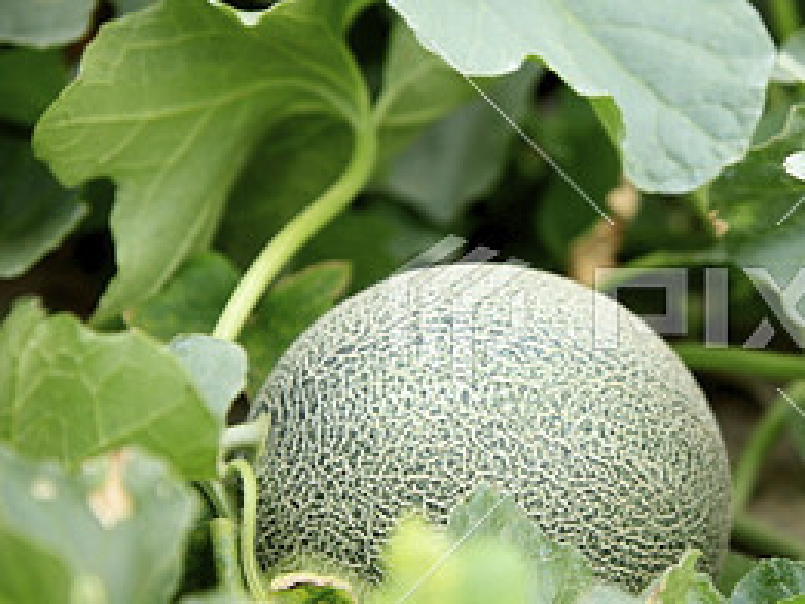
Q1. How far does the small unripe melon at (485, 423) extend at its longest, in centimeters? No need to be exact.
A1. 13

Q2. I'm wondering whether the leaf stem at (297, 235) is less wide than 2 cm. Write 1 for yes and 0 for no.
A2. 1

